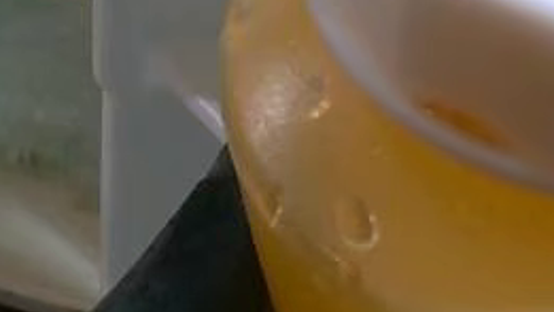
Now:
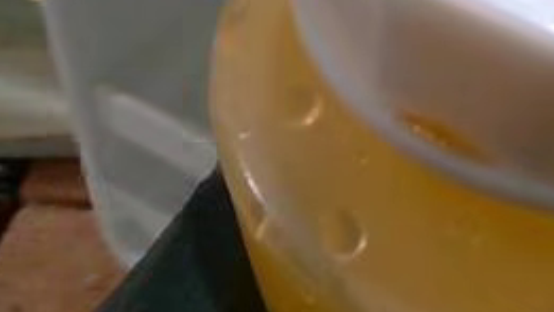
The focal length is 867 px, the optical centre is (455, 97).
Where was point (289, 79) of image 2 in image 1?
moved
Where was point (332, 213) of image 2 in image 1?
moved
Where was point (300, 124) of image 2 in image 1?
moved
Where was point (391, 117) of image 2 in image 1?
moved
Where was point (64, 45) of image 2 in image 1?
out of view
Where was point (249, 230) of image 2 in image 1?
on the gripper
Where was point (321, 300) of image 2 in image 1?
moved
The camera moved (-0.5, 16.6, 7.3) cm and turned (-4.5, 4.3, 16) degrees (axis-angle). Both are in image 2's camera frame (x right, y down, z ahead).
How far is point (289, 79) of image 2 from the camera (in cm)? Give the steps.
Same point in image 1: it moved, so can't triangulate
Depth ~ 6.2 cm
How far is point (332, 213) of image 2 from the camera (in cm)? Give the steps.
Same point in image 1: it moved, so can't triangulate
Depth ~ 5.8 cm
